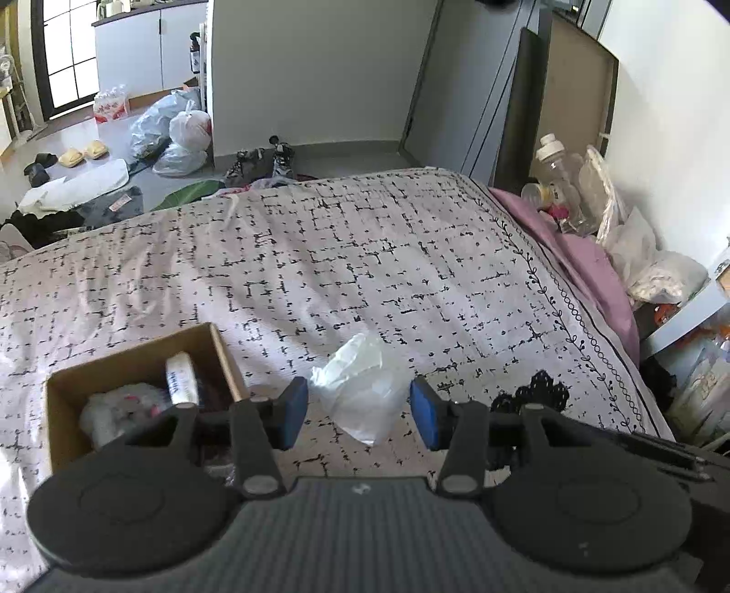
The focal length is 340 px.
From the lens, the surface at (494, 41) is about 0.887 metres away.
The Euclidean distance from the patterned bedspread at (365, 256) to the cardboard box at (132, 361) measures 0.309 metres.
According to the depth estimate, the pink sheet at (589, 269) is 0.497 metres from the camera.
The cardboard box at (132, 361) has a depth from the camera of 0.208 metres.
